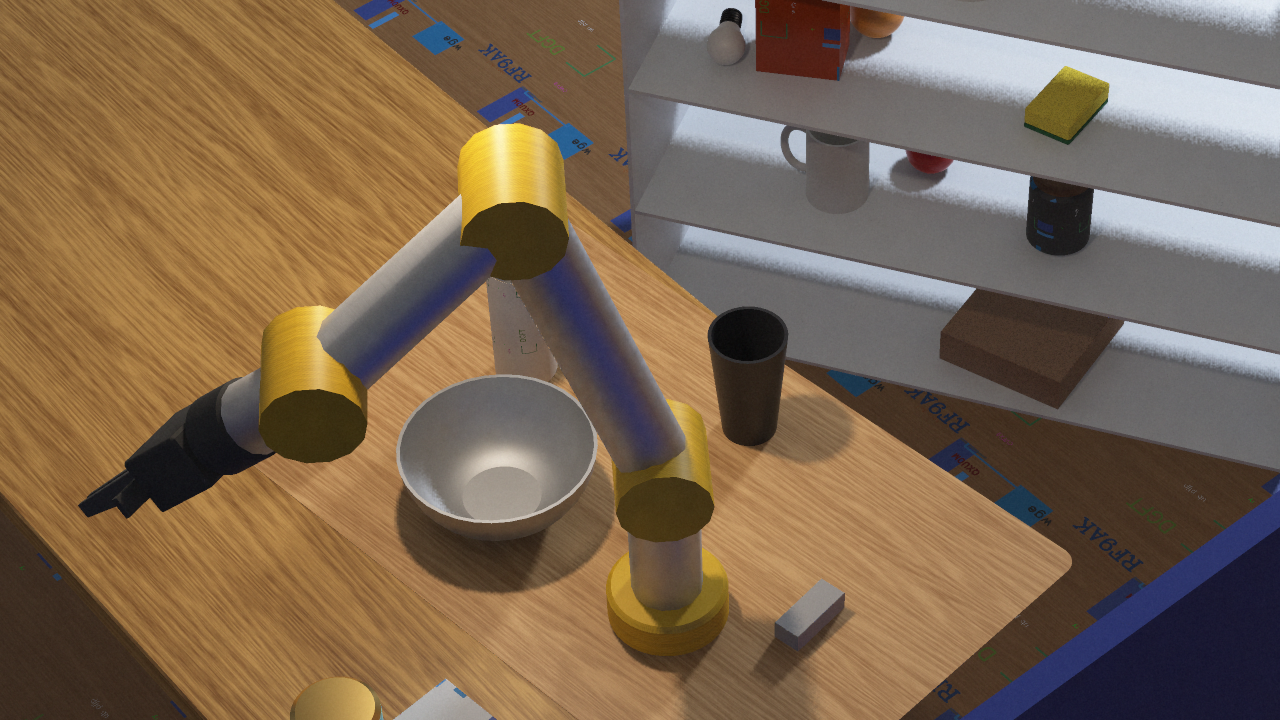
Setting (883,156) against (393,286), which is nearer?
(393,286)

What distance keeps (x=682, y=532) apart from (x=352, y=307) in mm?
353

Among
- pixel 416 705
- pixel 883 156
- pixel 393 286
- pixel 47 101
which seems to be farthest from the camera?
pixel 883 156

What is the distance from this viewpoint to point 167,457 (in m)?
2.100

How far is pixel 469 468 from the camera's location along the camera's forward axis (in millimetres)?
2470

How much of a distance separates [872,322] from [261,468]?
1.377 meters

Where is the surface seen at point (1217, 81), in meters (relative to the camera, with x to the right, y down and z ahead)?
(0.661, -0.319, 3.428)

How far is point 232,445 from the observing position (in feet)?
6.788

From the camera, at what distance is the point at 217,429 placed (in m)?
2.069

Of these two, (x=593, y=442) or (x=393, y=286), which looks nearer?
(x=393, y=286)

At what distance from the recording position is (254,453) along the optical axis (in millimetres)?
2076

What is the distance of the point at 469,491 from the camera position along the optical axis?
2455mm

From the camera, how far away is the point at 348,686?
2.169 metres

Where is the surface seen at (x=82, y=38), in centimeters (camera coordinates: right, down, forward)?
(-53.8, -31.0, 289.0)

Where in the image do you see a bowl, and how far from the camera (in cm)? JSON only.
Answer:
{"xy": [497, 456], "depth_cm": 247.8}

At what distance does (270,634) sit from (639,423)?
0.390 meters

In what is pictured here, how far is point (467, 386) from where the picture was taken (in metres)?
2.463

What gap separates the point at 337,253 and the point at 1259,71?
1.058 meters
